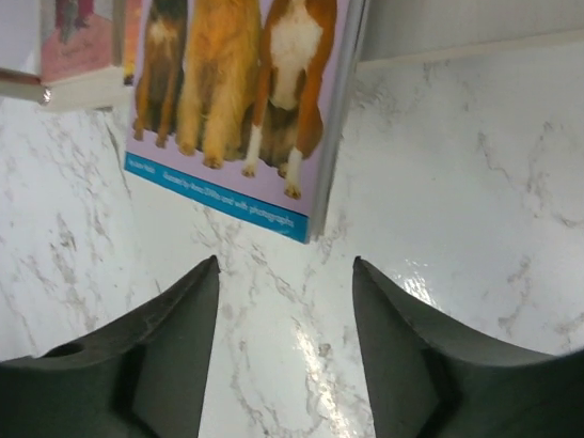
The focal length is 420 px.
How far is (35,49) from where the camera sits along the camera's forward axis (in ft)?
1.249

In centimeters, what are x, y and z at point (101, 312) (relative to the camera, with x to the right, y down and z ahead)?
(-21.6, 10.6, 47.3)

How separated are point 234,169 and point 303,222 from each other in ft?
0.151

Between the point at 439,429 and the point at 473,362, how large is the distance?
0.013 metres

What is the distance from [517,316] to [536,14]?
0.148 meters

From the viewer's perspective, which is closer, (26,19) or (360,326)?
(360,326)

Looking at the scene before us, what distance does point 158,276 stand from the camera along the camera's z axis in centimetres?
40.5

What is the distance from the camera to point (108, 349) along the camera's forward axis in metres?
0.074

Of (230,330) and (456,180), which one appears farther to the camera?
(230,330)

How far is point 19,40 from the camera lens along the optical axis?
523 mm

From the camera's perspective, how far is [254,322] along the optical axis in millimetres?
334

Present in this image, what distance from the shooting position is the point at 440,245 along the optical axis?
243 mm

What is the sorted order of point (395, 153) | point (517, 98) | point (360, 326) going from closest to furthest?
point (360, 326), point (517, 98), point (395, 153)

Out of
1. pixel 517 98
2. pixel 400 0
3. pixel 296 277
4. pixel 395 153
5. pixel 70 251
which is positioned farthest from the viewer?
pixel 70 251

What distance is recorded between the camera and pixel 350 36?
0.502 ft

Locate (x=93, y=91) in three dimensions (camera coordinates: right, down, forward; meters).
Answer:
(-0.159, -0.102, 0.329)

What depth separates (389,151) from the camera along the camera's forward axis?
25.8 cm

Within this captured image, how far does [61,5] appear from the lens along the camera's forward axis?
344 mm

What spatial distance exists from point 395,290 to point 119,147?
0.392m

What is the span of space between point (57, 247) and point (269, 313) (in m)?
0.351

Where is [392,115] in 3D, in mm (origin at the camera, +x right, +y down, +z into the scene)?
(62, -63, 255)

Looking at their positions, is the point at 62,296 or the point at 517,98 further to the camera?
the point at 62,296

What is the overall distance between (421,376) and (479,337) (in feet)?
0.054
